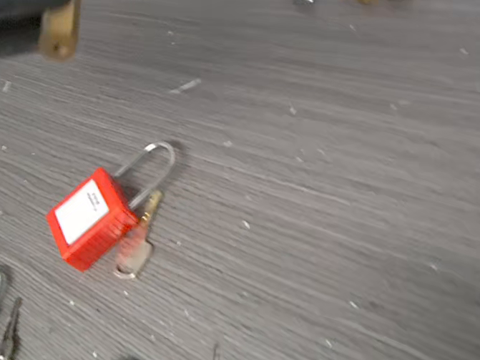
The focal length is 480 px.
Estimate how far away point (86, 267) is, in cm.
28.7
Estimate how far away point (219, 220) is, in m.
0.268
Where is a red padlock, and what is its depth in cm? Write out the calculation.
Position in the image: (91, 217)
Endpoints: (93, 175), (137, 224)
Span in pixels = √((137 − 93)² + (224 − 175)²) = 66 px
Physical span ≈ 4.0 cm
Depth = focal length × physical span ÷ span in pixels = 480 × 4.0 ÷ 66 = 29.1 cm
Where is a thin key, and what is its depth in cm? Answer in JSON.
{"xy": [134, 250], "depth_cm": 27.9}
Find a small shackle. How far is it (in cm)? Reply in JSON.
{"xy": [134, 202], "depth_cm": 28.7}
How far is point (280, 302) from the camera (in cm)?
23.2
